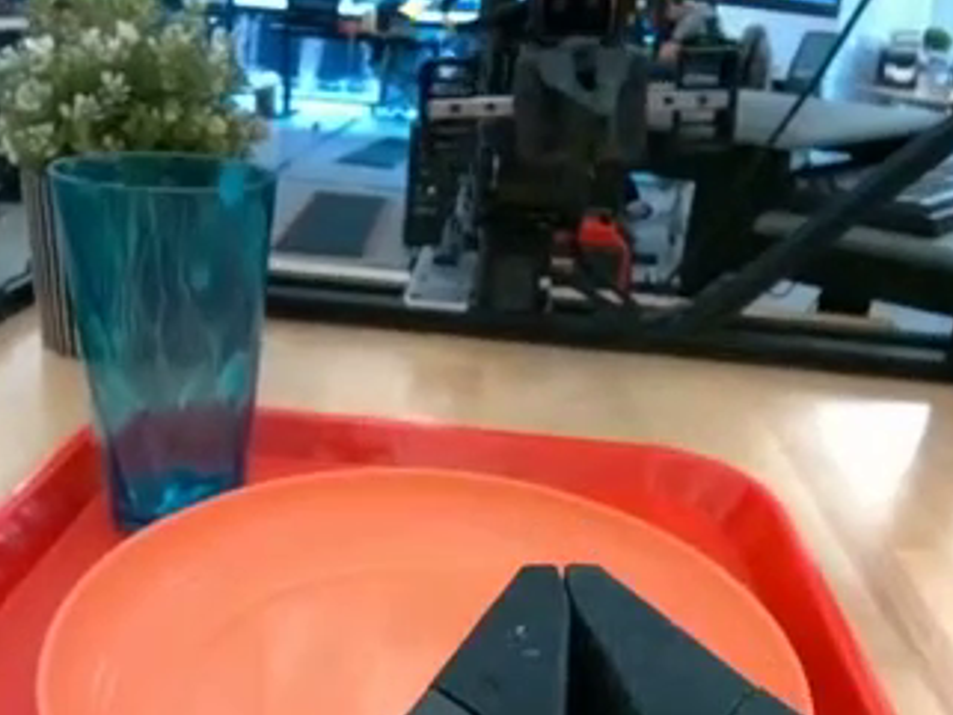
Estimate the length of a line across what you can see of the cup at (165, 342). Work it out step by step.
Physical size ≈ 7.2 cm
Endpoints: (81, 342), (259, 342)
Apparent size = 259 - 81 = 178 px
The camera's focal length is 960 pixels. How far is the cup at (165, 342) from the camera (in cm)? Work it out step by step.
Depth = focal length × physical size / apparent size = 960 × 7.2 / 178 = 38.8 cm
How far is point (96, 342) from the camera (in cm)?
39.0
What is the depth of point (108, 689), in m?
0.31
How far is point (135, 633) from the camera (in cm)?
33.6
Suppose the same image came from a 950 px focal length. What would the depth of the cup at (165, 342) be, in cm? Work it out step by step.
Depth = focal length × physical size / apparent size = 950 × 7.2 / 178 = 38.4 cm
